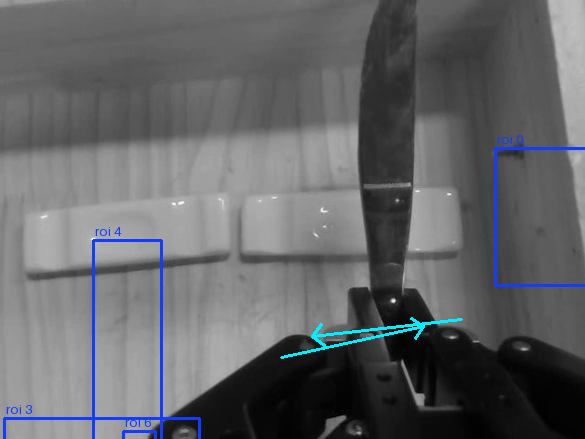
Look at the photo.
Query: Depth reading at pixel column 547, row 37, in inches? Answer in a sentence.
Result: The depth of pixel column 547, row 37 is 8.4 inches.
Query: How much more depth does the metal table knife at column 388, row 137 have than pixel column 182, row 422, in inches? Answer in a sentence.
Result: Subtracting the depth of pixel column 182, row 422 from that of the metal table knife at column 388, row 137 gives 2.8 inches.
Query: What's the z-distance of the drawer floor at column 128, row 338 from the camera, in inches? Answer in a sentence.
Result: From the viewpoint of this photo, the drawer floor at column 128, row 338 is 11.7 inches away.
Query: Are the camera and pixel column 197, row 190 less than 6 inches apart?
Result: No
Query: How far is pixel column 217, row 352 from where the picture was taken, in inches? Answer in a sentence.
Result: Pixel column 217, row 352 lies at roughly 11.5 inches from the camera.
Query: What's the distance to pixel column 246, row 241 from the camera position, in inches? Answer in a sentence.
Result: The picture puts pixel column 246, row 241 at a depth of 11.5 inches.
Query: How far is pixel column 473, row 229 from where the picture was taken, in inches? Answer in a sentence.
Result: The depth of pixel column 473, row 229 is 11.3 inches.
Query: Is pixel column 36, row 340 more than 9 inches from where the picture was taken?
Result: Yes
